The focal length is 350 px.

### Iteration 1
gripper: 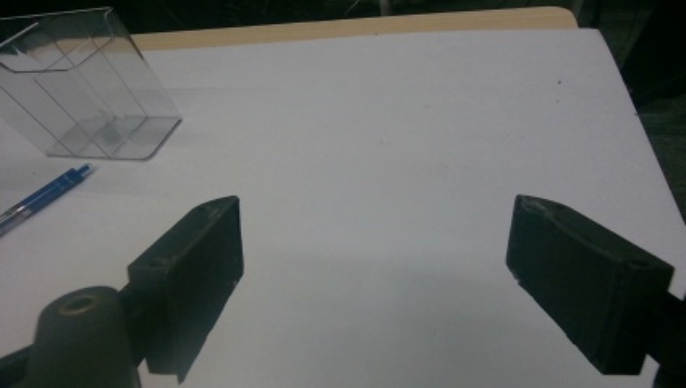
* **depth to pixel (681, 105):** 39.9 inches

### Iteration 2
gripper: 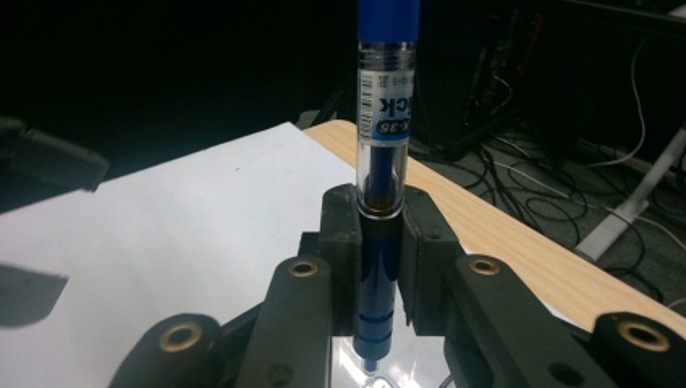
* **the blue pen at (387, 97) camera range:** 3.1 inches
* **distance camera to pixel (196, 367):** 2.0 inches

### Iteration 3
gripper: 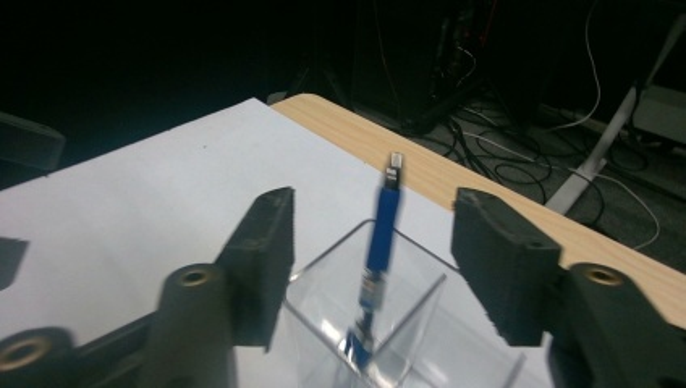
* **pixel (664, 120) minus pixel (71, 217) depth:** 33.8 inches
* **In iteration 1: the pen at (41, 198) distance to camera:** 10.8 inches
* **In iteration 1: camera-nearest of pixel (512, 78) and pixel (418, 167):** pixel (418, 167)
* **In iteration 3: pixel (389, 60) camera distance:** 57.5 inches
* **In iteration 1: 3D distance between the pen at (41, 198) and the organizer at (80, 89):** 3.9 inches
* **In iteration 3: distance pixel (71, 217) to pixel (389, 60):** 53.6 inches
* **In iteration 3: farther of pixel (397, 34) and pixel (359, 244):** pixel (397, 34)
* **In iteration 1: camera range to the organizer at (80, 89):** 9.5 inches
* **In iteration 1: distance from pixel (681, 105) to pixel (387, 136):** 48.5 inches
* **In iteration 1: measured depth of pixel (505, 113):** 9.9 inches
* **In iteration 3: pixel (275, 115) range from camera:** 17.4 inches
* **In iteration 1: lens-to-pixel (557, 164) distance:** 8.5 inches
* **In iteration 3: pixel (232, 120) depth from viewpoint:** 16.9 inches
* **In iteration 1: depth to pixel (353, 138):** 10.4 inches
